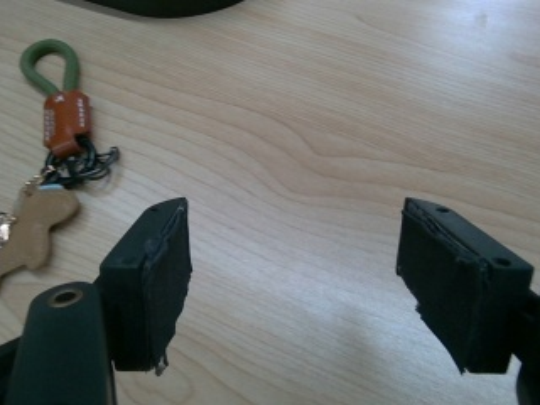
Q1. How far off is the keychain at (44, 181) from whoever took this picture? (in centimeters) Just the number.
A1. 17.8

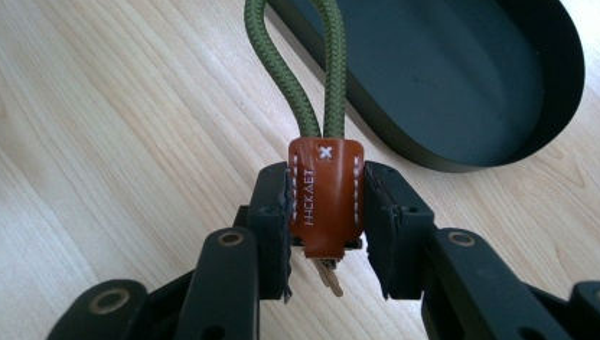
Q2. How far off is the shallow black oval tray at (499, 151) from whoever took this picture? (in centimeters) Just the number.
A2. 22.2

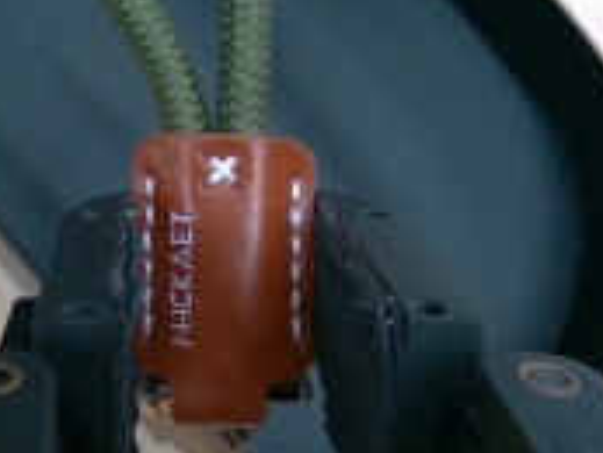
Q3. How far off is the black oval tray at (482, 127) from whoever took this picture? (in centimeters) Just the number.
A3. 23.9

